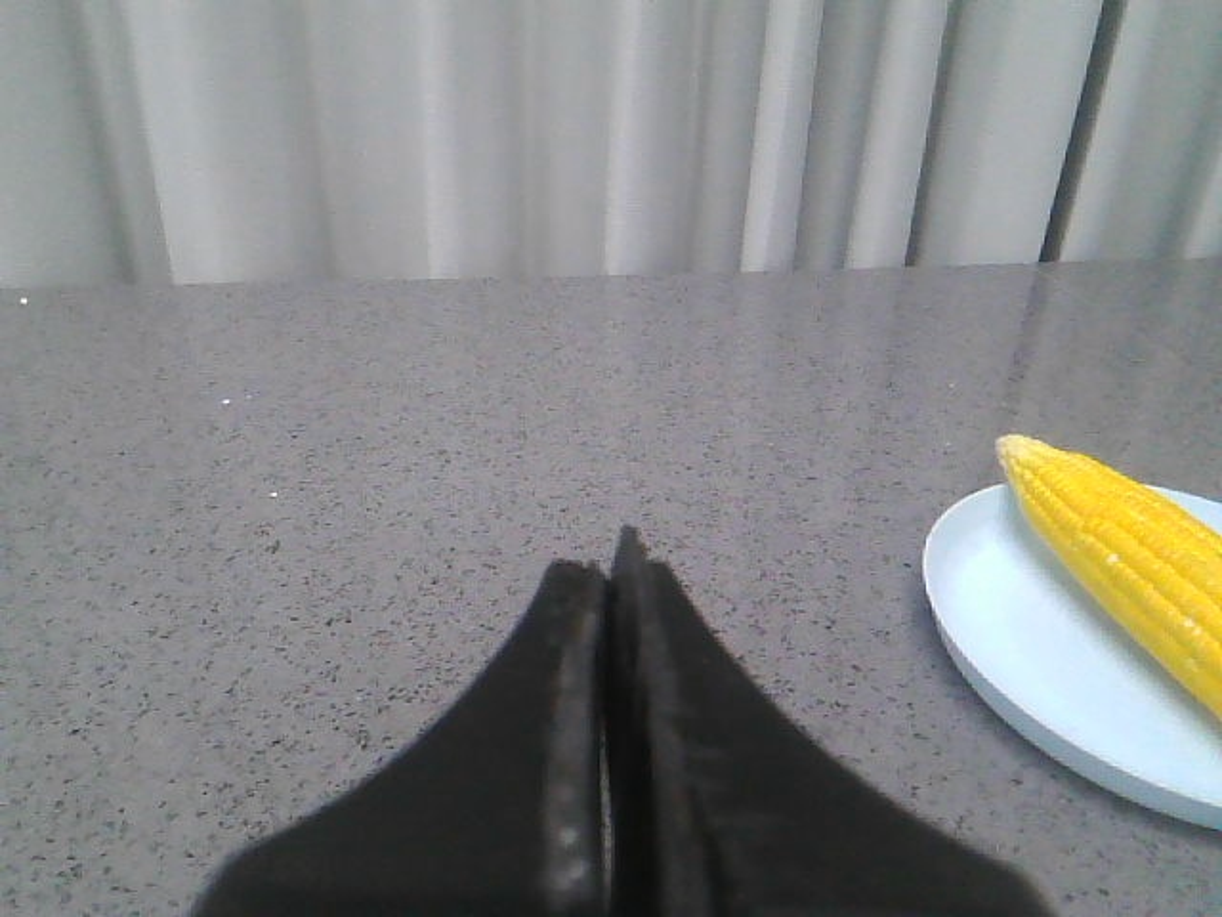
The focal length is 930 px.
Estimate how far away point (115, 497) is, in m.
0.434
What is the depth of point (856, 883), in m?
0.057
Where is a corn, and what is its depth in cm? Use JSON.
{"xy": [1142, 554], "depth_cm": 34.8}
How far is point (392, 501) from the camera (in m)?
0.435
